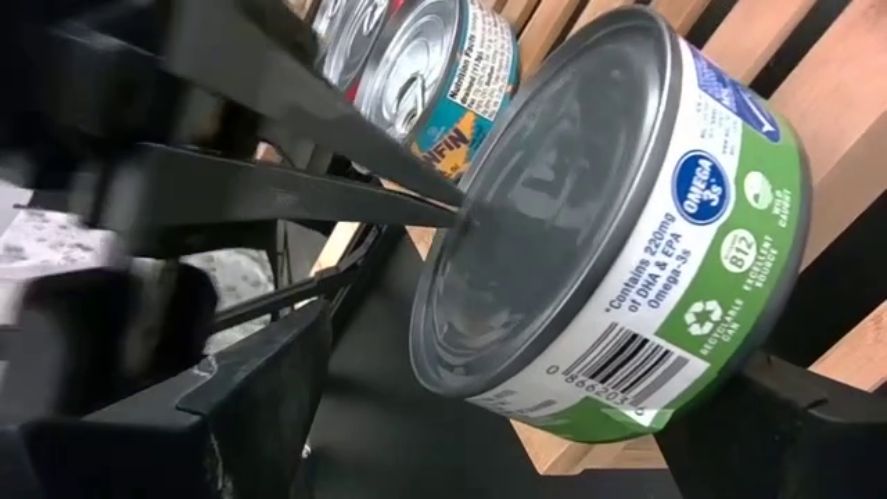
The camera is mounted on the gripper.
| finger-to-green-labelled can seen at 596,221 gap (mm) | 50 |
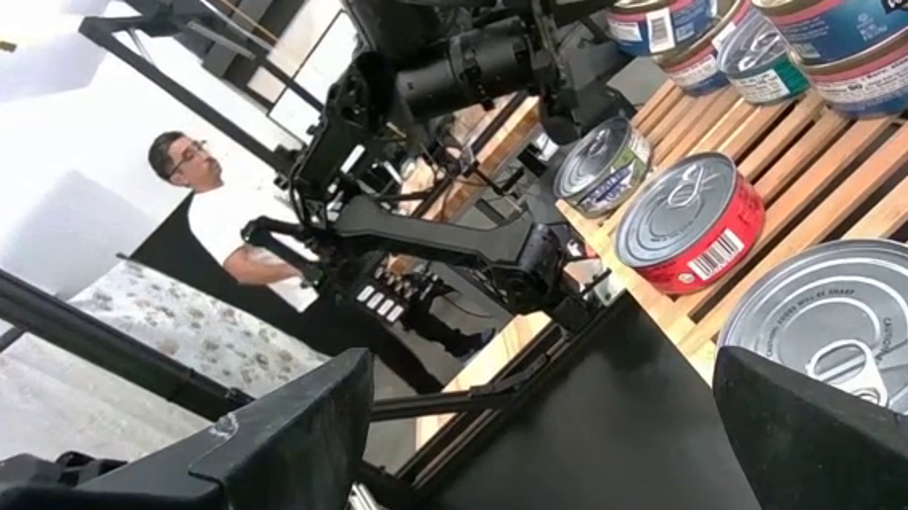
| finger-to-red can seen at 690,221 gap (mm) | 216 |
